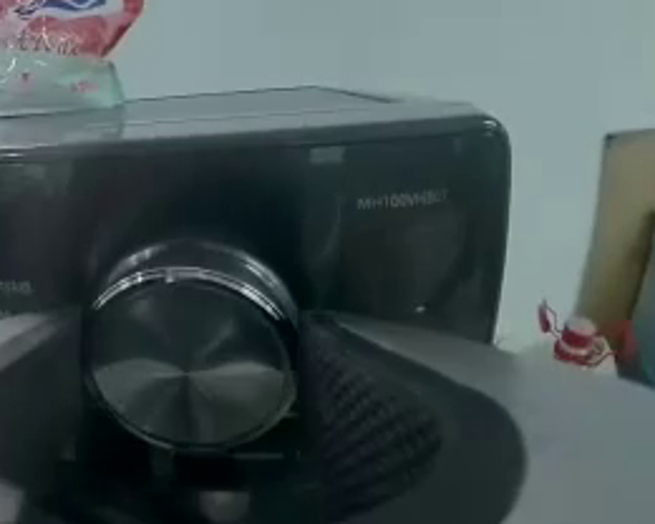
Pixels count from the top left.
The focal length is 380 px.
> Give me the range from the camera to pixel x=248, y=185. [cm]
10.1 centimeters
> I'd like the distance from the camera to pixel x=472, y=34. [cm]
88.8 centimeters
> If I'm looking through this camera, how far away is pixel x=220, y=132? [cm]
9.6 centimeters
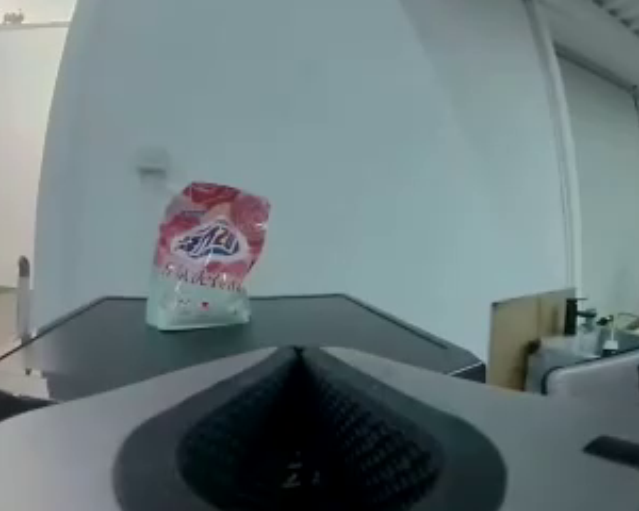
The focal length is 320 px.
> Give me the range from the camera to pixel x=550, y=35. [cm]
180.8 centimeters
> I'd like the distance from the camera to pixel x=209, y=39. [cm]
103.1 centimeters
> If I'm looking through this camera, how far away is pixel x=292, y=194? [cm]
117.2 centimeters
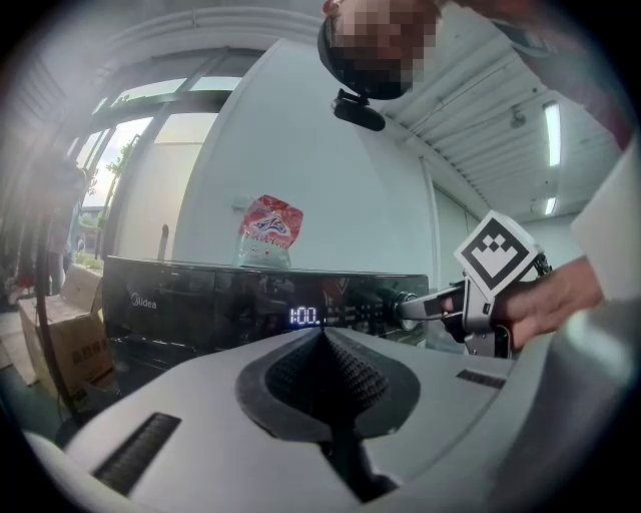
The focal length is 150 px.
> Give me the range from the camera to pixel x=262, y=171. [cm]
100.0 centimeters
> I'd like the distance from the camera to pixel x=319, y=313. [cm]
19.2 centimeters
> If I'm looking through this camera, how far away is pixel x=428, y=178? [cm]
179.3 centimeters
